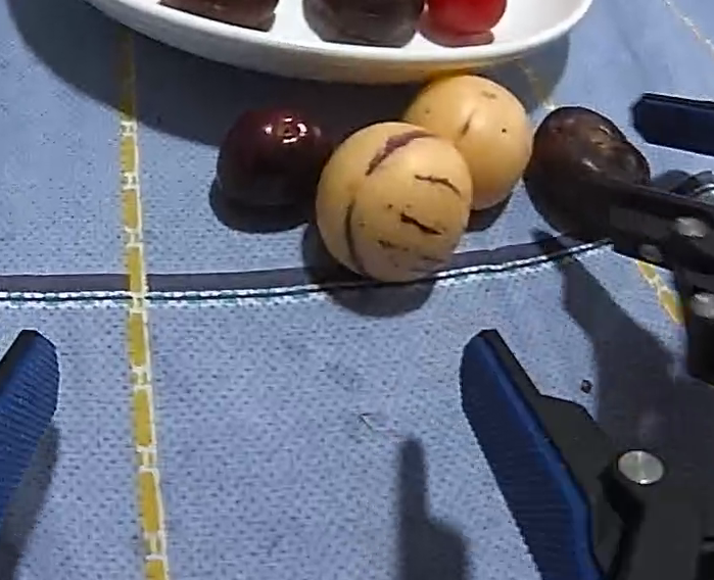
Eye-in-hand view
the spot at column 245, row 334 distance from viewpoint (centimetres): 15.7
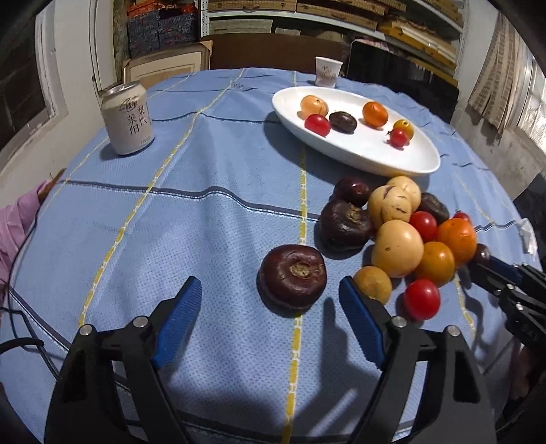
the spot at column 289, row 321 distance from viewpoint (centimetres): 11.8
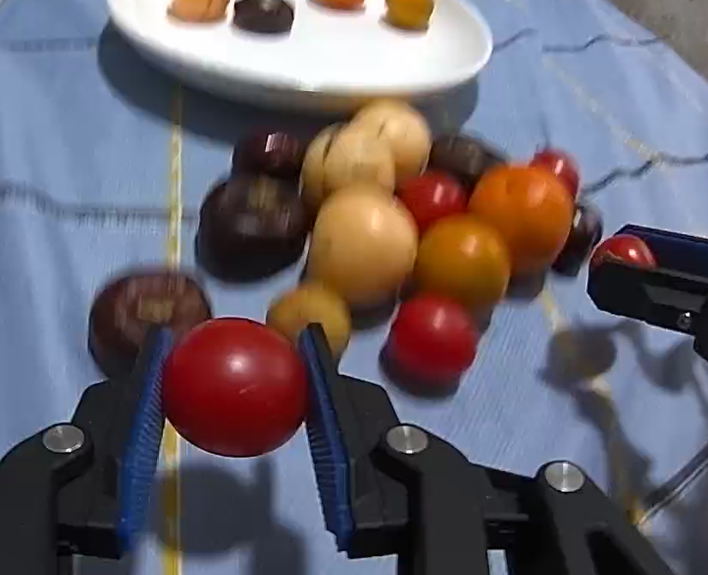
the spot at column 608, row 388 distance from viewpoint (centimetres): 19.8
